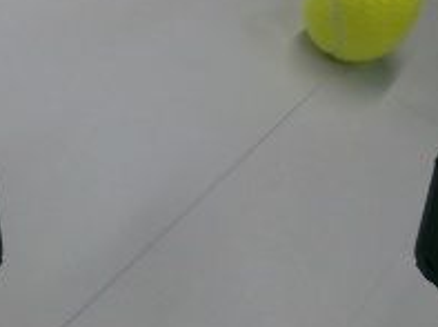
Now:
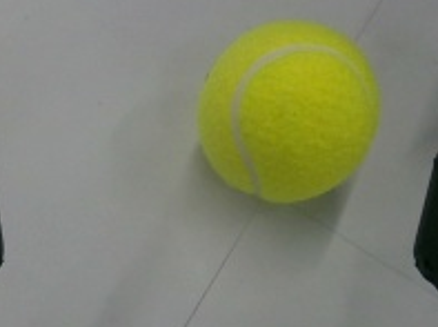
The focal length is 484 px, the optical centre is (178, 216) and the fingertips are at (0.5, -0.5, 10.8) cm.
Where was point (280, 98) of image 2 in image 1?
out of view
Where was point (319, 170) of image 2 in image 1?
[381, 19]
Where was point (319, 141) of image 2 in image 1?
out of view
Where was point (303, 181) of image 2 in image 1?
[371, 29]
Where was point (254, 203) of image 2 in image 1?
[332, 66]
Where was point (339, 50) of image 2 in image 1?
out of view
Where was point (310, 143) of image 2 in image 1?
out of view
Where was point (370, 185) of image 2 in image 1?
[418, 69]
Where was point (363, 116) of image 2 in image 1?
out of view
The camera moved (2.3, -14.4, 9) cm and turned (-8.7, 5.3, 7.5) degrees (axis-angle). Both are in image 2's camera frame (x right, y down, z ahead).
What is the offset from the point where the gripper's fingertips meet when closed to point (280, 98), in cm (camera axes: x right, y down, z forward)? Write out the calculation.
In image 1: out of view, so can't triangulate
Depth ≈ 15.4 cm
Right of the camera = (x - centre x) * depth / focal length = (280 - 178) * 15.4 / 484 = 3.2 cm
Down from the camera = (y - centre y) * depth / focal length = (98 - 216) * 15.4 / 484 = -3.8 cm
From the fingertips = (right, down, depth) - fingertips = (3.2, -3.8, 15.4) - (0.5, -0.5, 10.8) = (2.7, -3.3, 4.6) cm
Between the fingers? no
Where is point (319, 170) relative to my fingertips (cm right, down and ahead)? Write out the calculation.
In image 1: (381, 19)
Lens distortion: small
With the camera's turn undone = (381, 19) rotated by (8.7, -5.3, -7.5) degrees = (311, -89)
Disparity in y = -89 - 170 = -259 px
Pixels from centre = -89 - 216 = -305 px
Depth = (focal length * move down - pixels from centre * move ahead) / disparity = (484 * (-14.4) - (-305) * 9) / (-259) = (-6969.6 - (-2745)) / (-259) = -4224.6 / (-259) = 16.3 cm
Right of the camera = (x - centre x) * depth / focal length = (319 - 178) * 16.3 / 484 = 4.7 cm
Down from the camera = (y - centre y) * depth / focal length = (170 - 216) * 16.3 / 484 = -1.5 cm
From the fingertips = (right, down, depth) - fingertips = (4.7, -1.5, 16.3) - (0.5, -0.5, 10.8) = (4.2, -1.0, 5.5) cm
Between the fingers? no
